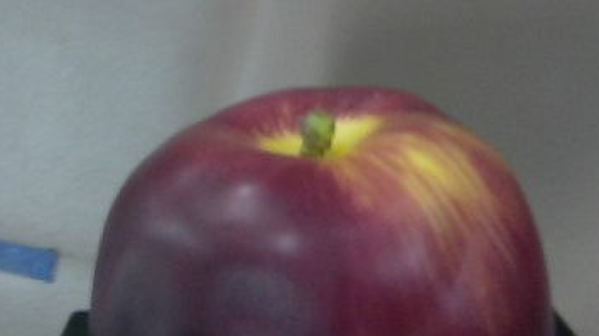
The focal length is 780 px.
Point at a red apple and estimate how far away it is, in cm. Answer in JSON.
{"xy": [319, 282], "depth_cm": 11.6}
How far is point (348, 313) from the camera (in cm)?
11.5
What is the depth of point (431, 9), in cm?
21.7
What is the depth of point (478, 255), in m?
0.125
